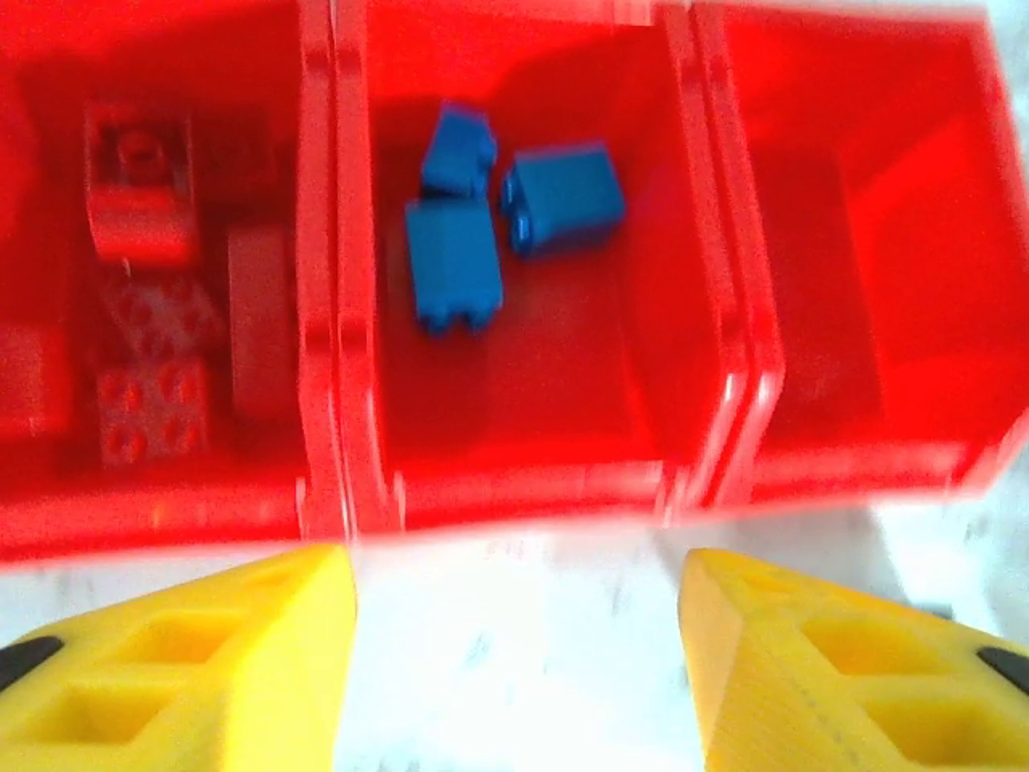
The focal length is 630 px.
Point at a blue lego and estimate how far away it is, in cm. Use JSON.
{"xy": [459, 161], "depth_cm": 23.9}
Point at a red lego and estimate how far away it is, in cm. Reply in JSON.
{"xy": [151, 402], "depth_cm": 19.6}
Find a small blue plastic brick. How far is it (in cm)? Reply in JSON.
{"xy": [563, 200], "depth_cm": 24.3}
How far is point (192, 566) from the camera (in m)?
0.226
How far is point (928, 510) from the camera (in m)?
0.275
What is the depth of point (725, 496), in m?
0.221
